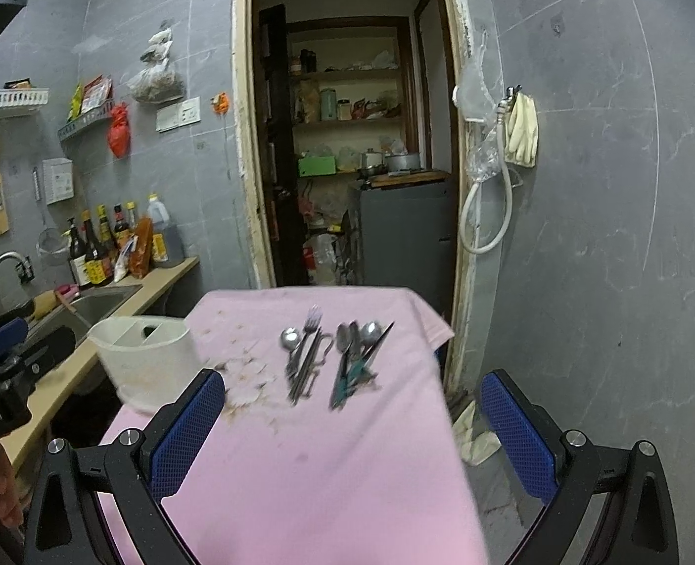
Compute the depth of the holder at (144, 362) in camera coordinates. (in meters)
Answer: 0.296
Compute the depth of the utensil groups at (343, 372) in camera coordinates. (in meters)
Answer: 0.421
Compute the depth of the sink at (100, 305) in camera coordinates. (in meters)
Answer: 0.740
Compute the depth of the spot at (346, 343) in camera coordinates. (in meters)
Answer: 0.472
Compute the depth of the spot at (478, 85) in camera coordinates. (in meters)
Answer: 0.688
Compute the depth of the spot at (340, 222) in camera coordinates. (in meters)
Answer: 2.138
